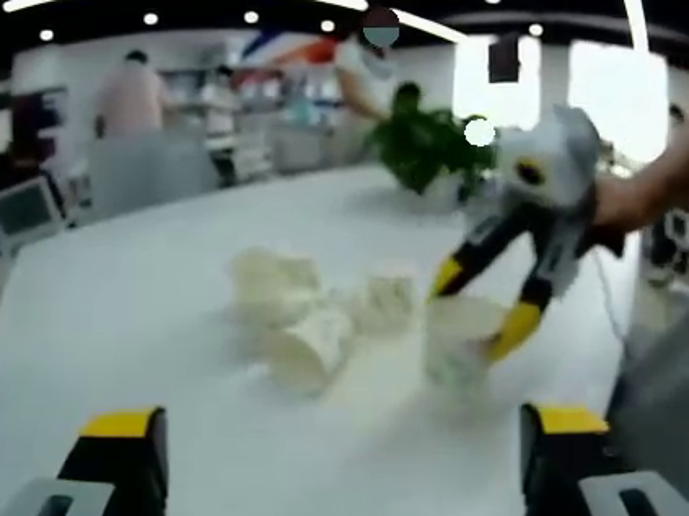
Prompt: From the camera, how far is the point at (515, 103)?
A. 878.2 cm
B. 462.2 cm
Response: B

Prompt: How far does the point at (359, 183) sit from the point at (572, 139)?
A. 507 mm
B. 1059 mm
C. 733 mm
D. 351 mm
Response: B

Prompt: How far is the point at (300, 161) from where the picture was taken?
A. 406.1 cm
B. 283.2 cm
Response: B

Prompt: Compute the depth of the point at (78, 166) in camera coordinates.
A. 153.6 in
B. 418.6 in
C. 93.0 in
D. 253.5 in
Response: C

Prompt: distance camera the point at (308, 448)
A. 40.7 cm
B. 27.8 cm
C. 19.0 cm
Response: B

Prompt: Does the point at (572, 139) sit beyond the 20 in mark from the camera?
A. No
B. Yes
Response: A

